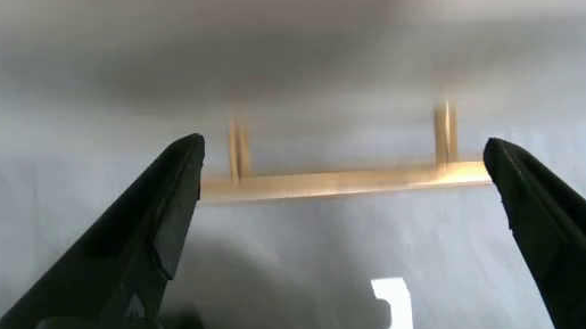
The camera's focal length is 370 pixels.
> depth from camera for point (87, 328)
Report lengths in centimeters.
6.1cm from the camera.
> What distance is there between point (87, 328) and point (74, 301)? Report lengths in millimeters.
roughly 5mm
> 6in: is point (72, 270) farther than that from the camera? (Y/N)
N.
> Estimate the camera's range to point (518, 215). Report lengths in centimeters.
The camera is 10.1cm from point (518, 215).
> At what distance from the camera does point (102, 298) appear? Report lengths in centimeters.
That's 6.4cm.
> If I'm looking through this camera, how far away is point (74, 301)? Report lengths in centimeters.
It's about 6.4cm away.
